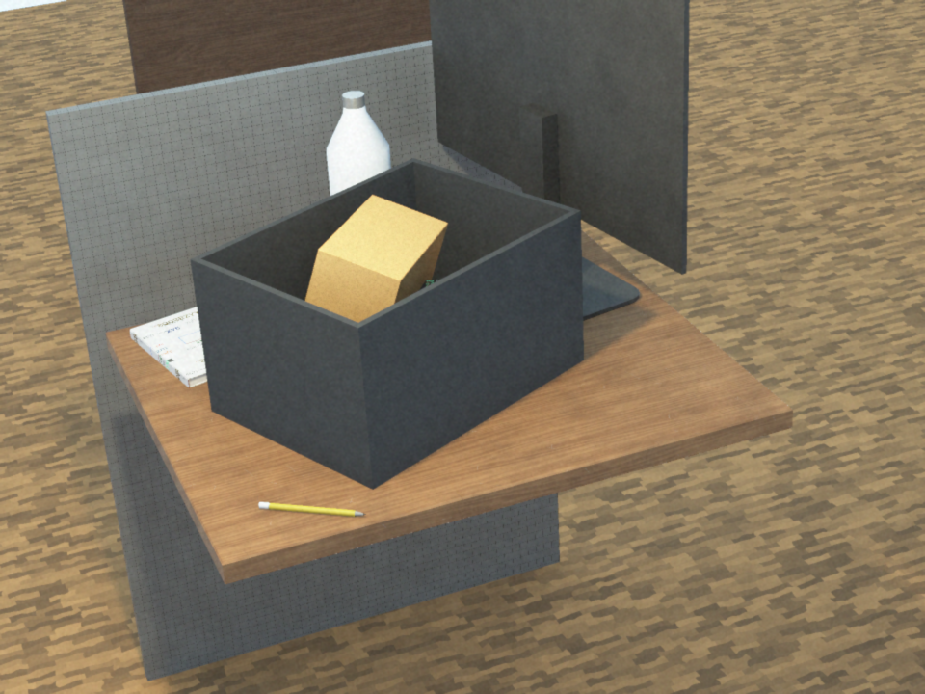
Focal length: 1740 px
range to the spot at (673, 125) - 216 cm.
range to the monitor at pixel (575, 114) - 233 cm.
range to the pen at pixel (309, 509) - 204 cm.
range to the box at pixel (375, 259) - 211 cm.
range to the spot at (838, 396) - 364 cm.
